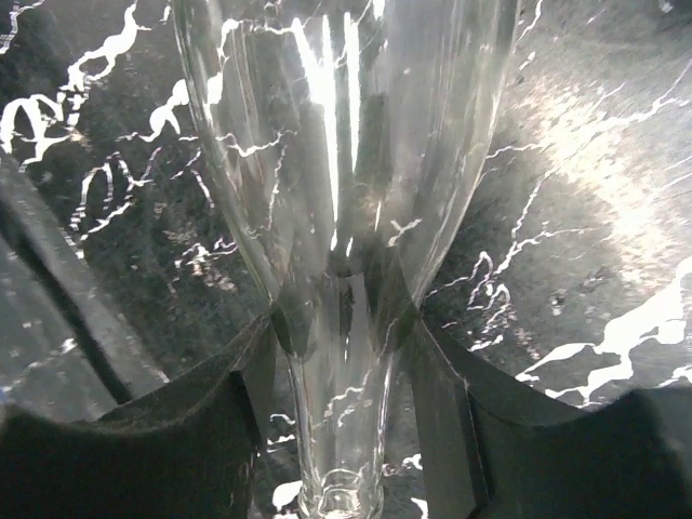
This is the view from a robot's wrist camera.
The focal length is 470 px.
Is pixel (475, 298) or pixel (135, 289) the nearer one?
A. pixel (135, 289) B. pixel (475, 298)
B
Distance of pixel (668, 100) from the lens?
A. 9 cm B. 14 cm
B
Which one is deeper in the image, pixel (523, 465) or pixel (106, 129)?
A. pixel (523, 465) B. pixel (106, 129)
B
